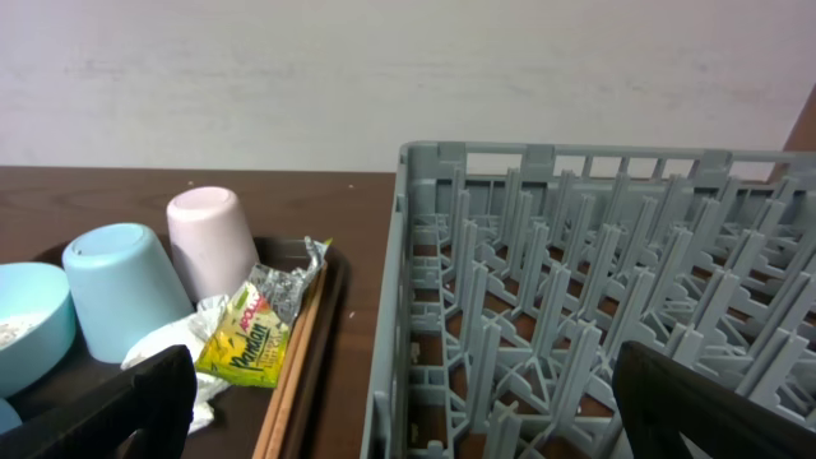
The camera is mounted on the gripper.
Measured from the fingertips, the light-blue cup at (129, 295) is 11 inches away.
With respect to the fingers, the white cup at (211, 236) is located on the left.
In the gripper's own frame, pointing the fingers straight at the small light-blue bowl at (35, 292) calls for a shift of 12 inches left and 5 inches down.
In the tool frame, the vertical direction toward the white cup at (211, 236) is down.
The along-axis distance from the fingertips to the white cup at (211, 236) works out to 9 inches.
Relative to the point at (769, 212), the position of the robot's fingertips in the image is lower.
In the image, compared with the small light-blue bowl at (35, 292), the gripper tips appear lower.
